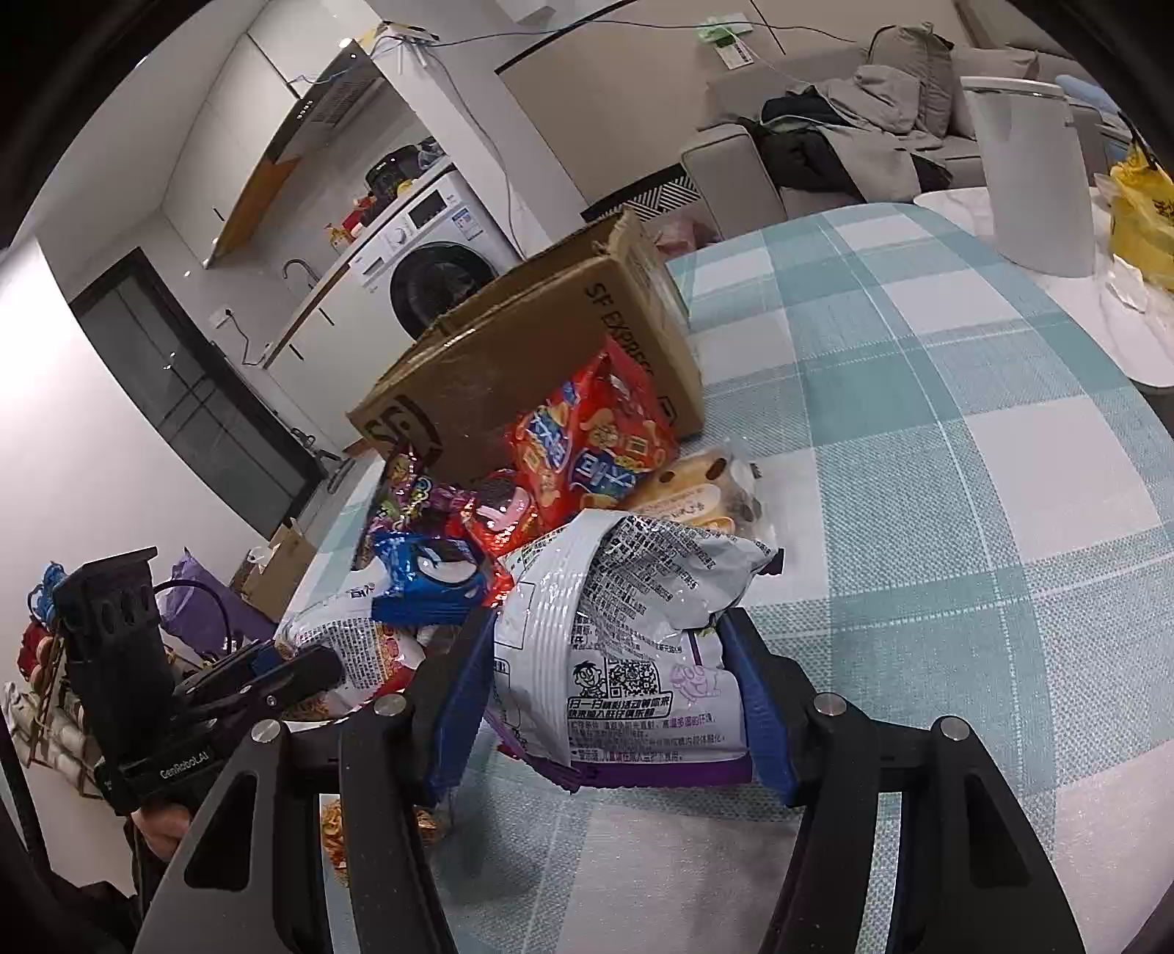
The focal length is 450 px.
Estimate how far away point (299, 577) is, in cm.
149.0
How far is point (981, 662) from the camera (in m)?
0.114
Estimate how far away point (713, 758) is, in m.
0.097
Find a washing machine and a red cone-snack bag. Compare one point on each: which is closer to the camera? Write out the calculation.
Washing machine: at (442, 246), depth ≈ 153.7 cm
Red cone-snack bag: at (601, 432), depth ≈ 20.2 cm
Depths: 20.2 < 153.7
Answer: red cone-snack bag
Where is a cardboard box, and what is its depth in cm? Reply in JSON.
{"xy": [271, 588], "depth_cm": 138.7}
